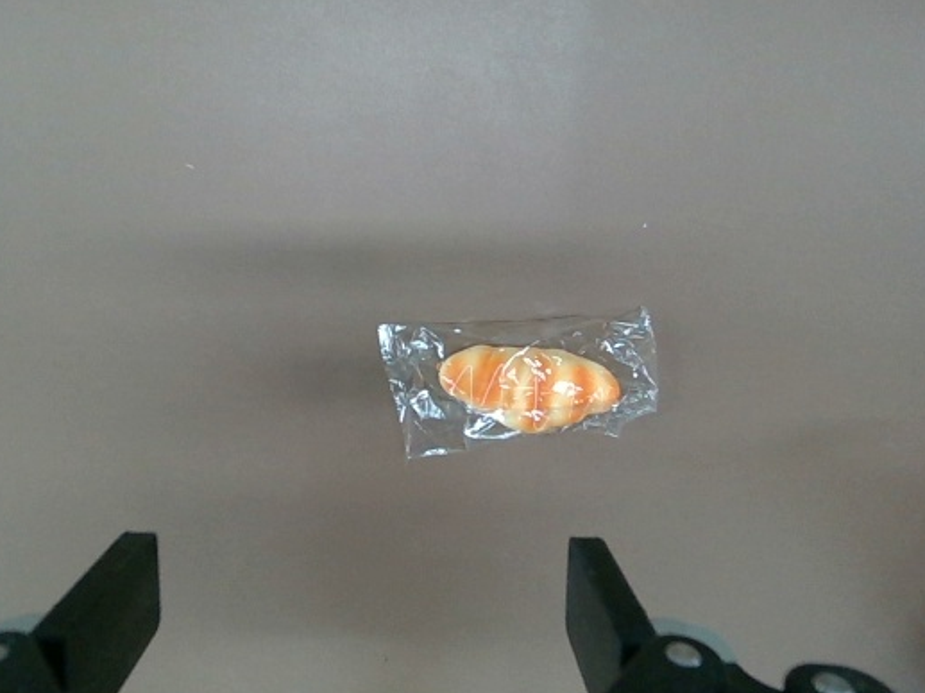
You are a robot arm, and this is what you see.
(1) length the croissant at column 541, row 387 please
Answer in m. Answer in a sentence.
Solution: In the real world, the longest dimension of the croissant at column 541, row 387 is about 0.130 meters.
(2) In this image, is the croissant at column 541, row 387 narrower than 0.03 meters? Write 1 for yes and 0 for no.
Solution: 0
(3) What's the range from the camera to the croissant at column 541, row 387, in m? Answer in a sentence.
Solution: Seen from the camera, the croissant at column 541, row 387 lies at a depth of 0.497 meters.
